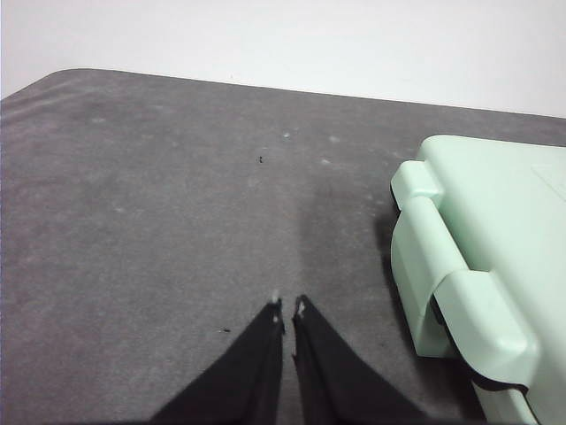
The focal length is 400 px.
What's the camera's distance to the spot at pixel (539, 123), in mm? A rough figure will do. Just the number.
676

What's the camera depth reading for the spot at pixel (82, 84), in mm? A rough figure will do. Just the number.
608

How far off is the spot at pixel (450, 109) from whoever took this picture, in mm? A rough figure will do. Just the number.
693

Depth-wise, the spot at pixel (199, 172) or the spot at pixel (158, 238): which comes first?
spot at pixel (158, 238)

State how much farther from the camera the spot at pixel (282, 149) is than the spot at pixel (539, 235). (Unit: mm) A rough figure will do. Just the number.
268

